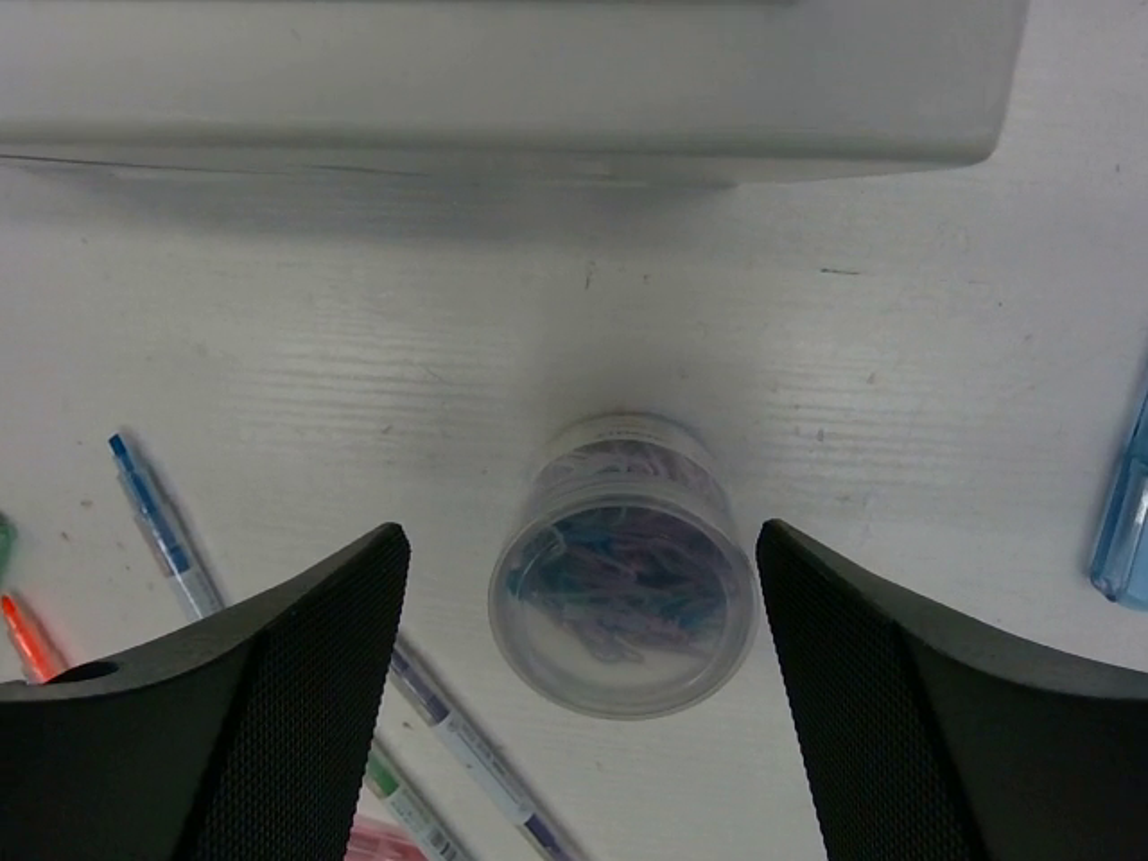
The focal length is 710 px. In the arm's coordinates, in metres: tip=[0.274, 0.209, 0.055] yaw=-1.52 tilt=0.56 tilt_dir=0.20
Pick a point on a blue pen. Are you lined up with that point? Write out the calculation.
Blue pen: pixel (156, 519)
Going straight down, the gripper lands at: (582, 523)
Error right in the image ≈ -0.132 m
Error up in the image ≈ -0.025 m
Image right, in the arm's axes = (cos(yaw), sin(yaw)) = (cos(-1.52), sin(-1.52)) = (0.051, -0.999)
Image up, in the arm's axes = (-sin(yaw), cos(yaw)) = (0.999, 0.051)
Move = error right × image right + error up × image up = -0.132 × (0.051, -0.999) + (-0.025) × (0.999, 0.051) = (-0.032, 0.131) m
New position = tip + move = (0.274, 0.209) + (-0.032, 0.131) = (0.242, 0.340) m
Distance to move = √((-0.032)² + 0.131²) = 0.135 m
Lined up (within 0.02 m)? 0.135 ≥ 0.02, so no
